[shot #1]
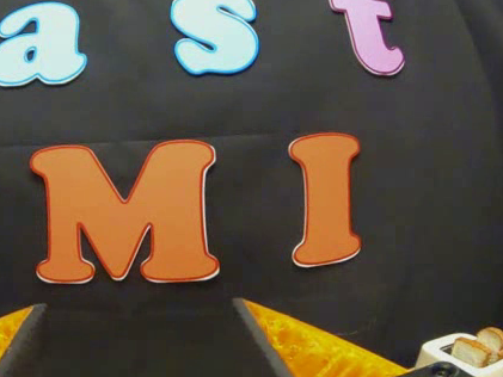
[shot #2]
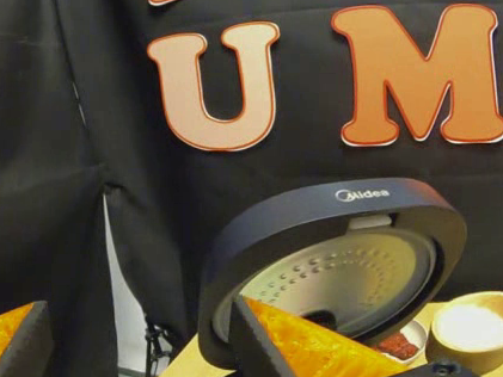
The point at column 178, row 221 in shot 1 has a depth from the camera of 73.1 centimeters.
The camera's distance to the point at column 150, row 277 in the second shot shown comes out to 115.1 centimeters.
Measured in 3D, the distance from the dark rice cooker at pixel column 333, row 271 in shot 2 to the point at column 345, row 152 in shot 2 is 53.0 centimeters.
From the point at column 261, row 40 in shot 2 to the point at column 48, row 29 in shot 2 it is 59.6 centimeters.
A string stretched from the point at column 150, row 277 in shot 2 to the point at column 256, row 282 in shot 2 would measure 93.3 centimeters.
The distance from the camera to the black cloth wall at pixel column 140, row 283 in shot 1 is 72.8 centimeters.
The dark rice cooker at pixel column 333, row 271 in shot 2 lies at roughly 31.7 centimeters from the camera.
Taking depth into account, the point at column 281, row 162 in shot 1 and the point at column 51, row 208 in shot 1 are 47.8 centimeters apart.
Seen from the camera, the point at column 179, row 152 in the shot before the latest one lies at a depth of 73.2 centimeters.
